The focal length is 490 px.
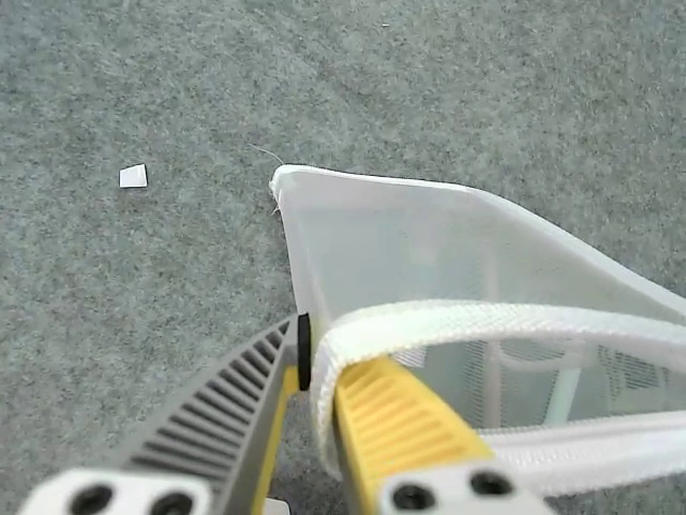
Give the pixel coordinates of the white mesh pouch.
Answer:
(429, 241)

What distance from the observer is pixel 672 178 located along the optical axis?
0.326 meters

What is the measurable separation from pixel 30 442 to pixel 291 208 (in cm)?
18.9

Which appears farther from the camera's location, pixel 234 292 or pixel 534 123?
pixel 534 123

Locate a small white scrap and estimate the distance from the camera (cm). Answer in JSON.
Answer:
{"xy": [133, 176], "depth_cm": 27.6}

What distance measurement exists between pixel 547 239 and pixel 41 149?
298mm

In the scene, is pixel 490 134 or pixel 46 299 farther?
pixel 490 134

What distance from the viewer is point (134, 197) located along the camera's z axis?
0.906 ft

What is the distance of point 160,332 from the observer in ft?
0.901

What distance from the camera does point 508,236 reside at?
29.1 cm

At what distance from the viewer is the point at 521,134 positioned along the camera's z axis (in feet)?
1.021

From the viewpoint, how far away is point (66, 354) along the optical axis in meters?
0.267

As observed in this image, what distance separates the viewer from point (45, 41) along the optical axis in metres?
0.274

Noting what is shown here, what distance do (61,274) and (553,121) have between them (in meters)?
0.310

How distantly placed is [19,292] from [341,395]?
0.233 m

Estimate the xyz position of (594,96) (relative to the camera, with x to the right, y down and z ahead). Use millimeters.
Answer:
(172, -103, 320)

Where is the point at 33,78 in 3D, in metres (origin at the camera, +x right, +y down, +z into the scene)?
(-0.166, -0.097, 0.272)

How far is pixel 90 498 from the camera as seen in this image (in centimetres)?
7.0
